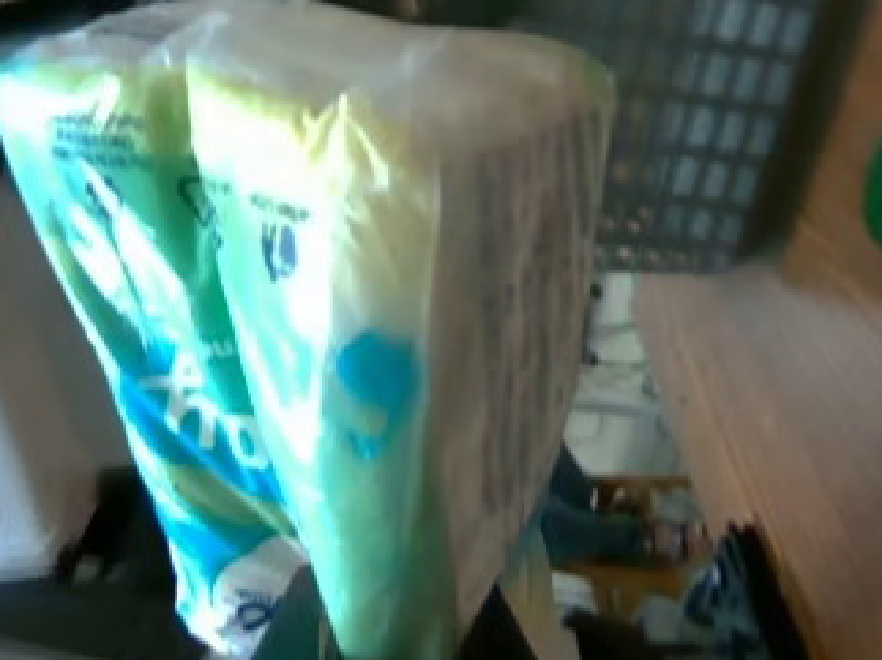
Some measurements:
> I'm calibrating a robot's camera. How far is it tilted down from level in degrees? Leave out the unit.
7
